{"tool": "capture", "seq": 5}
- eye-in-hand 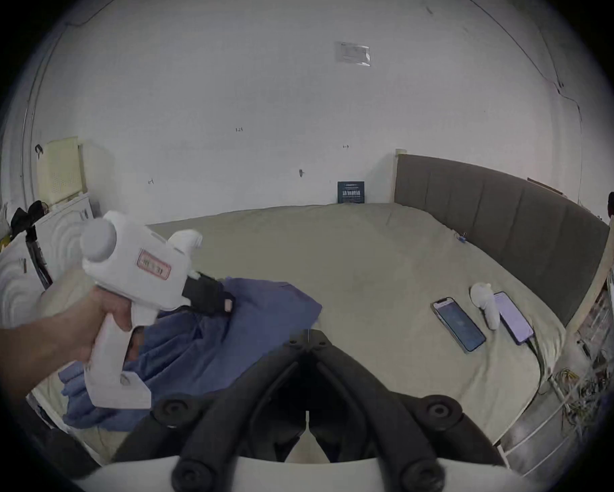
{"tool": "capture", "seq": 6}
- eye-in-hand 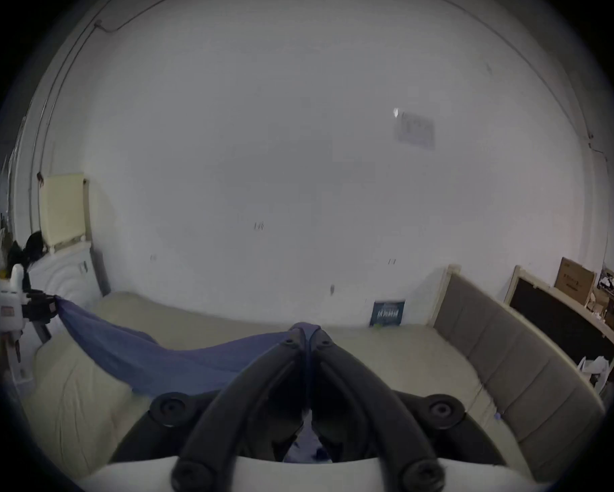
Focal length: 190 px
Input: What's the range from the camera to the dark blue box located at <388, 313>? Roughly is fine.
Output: 89 centimetres.
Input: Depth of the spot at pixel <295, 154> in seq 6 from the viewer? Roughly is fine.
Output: 72 centimetres.
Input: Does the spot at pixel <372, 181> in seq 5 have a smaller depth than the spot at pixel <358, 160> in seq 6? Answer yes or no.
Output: No.
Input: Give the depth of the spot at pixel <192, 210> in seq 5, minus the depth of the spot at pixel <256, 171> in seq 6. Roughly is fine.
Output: 31 centimetres.
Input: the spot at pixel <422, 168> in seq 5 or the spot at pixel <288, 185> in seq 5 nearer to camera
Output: The spot at pixel <422, 168> in seq 5.
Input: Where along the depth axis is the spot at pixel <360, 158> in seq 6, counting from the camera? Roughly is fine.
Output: 72 centimetres.
